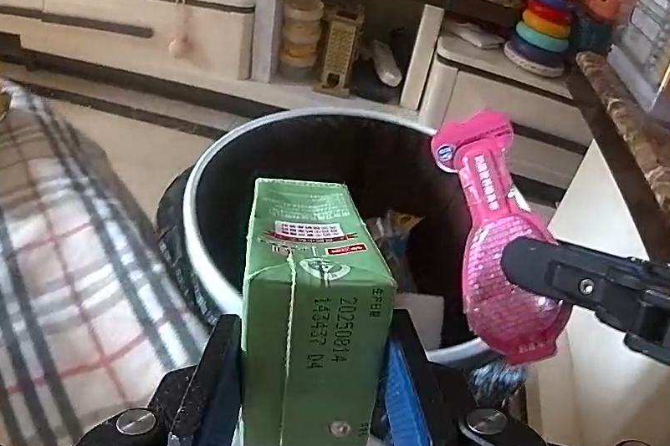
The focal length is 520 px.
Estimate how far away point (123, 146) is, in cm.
112.2
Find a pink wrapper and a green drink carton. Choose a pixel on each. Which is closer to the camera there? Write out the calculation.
Pink wrapper: at (490, 267), depth ≈ 18.8 cm
Green drink carton: at (313, 316), depth ≈ 10.0 cm
Depths: 10.0 < 18.8
Answer: green drink carton
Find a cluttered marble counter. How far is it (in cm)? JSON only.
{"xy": [668, 182], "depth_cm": 46.7}
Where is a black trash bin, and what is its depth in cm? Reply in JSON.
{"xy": [250, 157], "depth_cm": 32.1}
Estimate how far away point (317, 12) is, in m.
1.097
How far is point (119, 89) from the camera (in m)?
1.277
